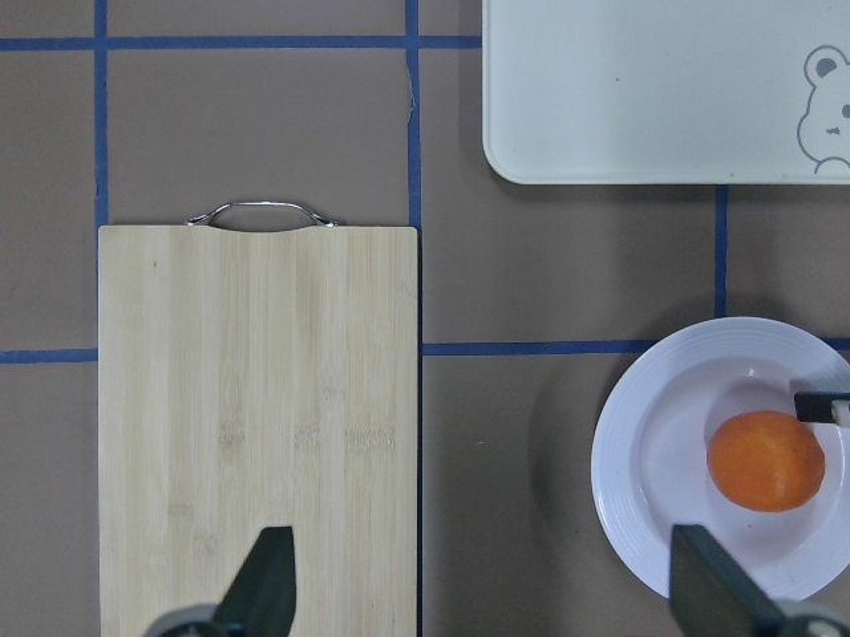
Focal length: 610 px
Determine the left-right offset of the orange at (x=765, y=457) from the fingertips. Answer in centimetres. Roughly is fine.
right by 22 cm
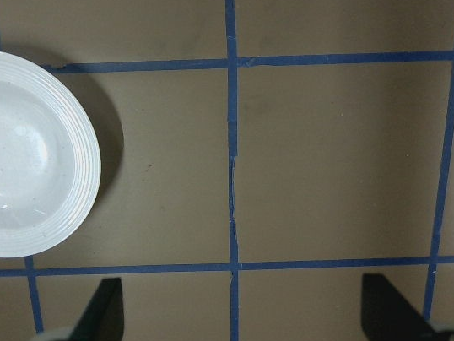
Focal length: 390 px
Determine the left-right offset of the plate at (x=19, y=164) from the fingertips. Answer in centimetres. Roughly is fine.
left by 22 cm
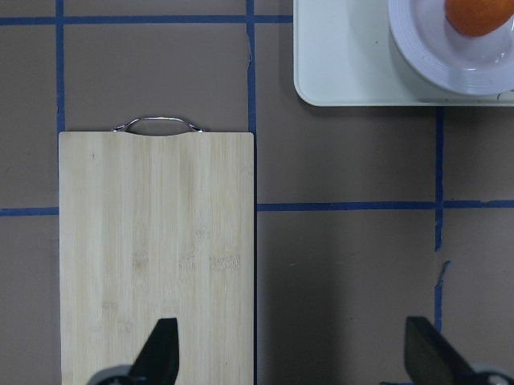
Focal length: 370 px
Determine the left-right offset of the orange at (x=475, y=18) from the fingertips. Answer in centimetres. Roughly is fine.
right by 24 cm
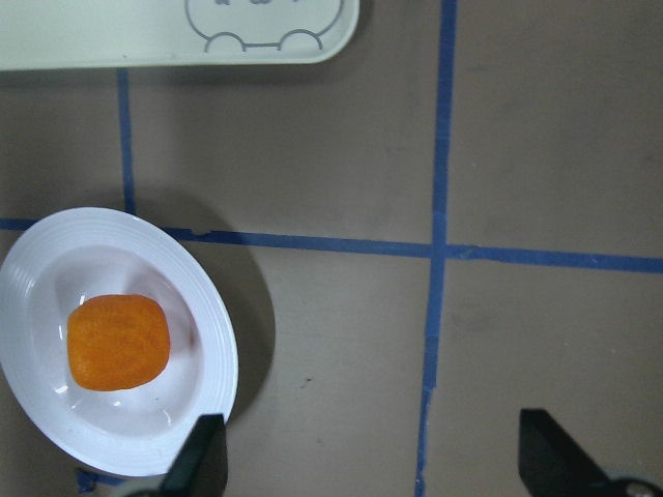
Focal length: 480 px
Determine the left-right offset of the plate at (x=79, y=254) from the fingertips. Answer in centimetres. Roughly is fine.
left by 21 cm
